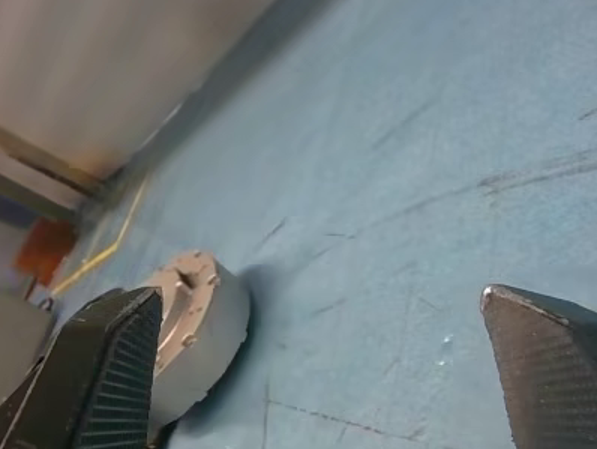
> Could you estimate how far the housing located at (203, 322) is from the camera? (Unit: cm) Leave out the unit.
28.2
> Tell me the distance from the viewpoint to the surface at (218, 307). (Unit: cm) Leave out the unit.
29.1
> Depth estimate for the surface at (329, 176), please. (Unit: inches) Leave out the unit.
12.6
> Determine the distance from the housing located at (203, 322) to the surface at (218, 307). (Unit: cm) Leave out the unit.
1.2
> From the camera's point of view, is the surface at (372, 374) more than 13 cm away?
yes
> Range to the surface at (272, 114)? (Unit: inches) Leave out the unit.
17.8
